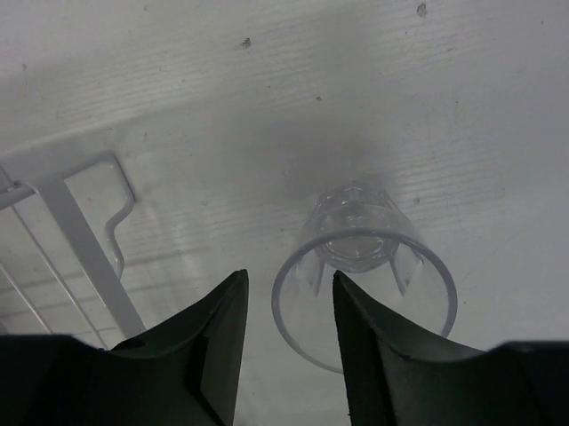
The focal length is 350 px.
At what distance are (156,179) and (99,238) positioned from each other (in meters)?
0.059

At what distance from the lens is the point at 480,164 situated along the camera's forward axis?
0.165 metres

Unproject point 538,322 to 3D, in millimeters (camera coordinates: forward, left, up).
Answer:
(200, -143, -60)

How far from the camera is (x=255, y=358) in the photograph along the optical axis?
240mm

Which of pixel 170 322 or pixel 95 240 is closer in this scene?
pixel 170 322

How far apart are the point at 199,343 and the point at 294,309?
146mm

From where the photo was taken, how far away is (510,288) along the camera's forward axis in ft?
0.630

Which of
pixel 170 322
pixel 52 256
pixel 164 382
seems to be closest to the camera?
pixel 164 382

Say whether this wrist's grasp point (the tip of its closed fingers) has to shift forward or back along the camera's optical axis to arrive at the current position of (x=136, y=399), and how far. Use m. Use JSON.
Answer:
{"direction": "back", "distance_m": 0.100}

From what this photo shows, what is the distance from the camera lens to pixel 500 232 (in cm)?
17.8

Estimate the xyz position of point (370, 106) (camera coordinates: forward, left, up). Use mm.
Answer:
(159, -36, 51)

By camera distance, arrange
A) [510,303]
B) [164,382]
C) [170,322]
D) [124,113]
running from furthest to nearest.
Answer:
[510,303], [124,113], [170,322], [164,382]

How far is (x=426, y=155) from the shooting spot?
16.6 centimetres

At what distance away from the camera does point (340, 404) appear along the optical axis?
0.823 feet

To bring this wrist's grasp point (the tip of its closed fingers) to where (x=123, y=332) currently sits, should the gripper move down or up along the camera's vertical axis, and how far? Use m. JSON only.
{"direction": "down", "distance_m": 0.036}

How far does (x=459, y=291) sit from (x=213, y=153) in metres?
0.155

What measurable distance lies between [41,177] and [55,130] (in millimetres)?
60

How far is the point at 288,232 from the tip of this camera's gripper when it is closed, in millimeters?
45

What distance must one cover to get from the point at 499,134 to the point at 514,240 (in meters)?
0.058

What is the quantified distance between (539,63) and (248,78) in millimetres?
124

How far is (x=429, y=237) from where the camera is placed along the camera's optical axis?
0.184 m

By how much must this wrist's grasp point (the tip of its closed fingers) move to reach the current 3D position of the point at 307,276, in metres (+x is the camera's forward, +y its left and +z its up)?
(0.050, -0.010, -0.015)

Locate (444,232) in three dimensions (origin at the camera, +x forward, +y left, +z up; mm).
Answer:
(182, -80, -7)

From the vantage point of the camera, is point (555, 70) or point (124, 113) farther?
point (124, 113)

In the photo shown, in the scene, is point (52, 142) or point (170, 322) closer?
point (170, 322)

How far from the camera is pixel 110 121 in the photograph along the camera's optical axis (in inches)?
6.96

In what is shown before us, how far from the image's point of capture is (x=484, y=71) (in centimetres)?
14.7
